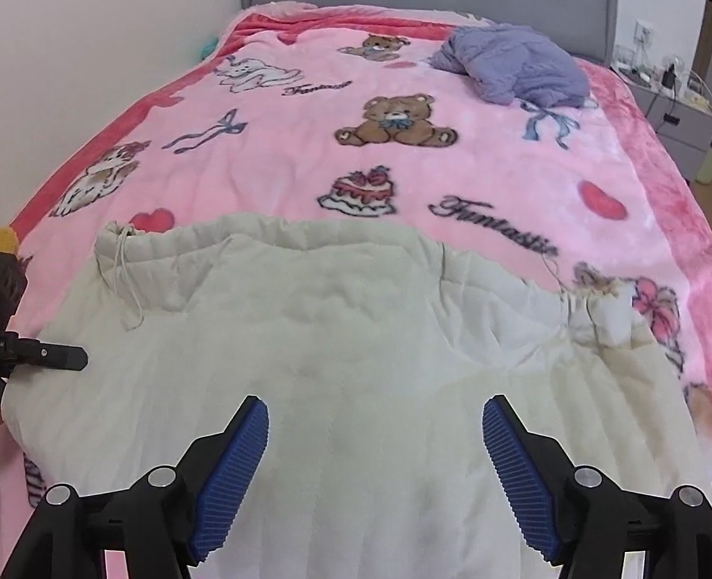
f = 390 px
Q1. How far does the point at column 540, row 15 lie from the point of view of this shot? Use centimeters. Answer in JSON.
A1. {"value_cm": 104.5}

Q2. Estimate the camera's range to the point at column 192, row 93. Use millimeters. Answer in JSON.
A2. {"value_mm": 833}

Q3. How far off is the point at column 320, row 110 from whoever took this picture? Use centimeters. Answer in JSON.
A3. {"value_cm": 66.9}

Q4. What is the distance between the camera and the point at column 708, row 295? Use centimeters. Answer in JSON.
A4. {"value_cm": 33.0}

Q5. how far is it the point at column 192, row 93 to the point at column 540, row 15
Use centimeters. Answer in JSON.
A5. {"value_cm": 122.3}

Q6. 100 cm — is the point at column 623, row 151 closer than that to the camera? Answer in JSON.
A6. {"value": true}

